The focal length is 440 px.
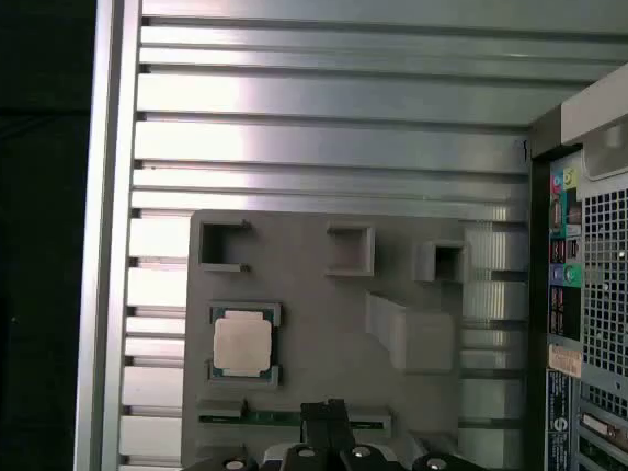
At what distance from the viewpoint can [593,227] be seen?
0.952 feet

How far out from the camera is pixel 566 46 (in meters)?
0.37

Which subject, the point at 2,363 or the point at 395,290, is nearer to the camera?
the point at 395,290

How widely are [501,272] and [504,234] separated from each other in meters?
0.03

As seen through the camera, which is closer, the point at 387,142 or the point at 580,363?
the point at 580,363

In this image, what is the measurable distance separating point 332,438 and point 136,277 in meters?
0.27

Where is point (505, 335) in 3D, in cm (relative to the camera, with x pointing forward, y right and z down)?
(35.3, 15.5, 8.1)

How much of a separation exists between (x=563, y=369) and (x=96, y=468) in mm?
368

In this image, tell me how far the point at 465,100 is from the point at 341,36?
11.4 cm

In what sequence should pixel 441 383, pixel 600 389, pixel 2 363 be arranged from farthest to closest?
1. pixel 2 363
2. pixel 441 383
3. pixel 600 389

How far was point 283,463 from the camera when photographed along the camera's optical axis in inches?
4.06

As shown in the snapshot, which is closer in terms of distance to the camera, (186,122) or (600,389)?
(600,389)

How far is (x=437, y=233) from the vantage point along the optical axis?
0.35 meters

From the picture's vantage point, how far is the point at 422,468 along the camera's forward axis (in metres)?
0.10

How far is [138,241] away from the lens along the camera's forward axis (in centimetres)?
34.9

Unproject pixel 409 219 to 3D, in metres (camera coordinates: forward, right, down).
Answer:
(0.351, 0.076, -0.012)

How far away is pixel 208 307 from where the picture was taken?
0.33 meters

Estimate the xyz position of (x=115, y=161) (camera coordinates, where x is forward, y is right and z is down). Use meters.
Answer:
(0.354, -0.164, -0.061)

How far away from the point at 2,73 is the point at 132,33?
111.6 centimetres

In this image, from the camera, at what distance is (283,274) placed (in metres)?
0.34

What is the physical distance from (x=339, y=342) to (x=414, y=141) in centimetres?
17.3

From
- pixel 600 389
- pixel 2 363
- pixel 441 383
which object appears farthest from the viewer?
pixel 2 363

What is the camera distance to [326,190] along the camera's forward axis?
35.6 centimetres
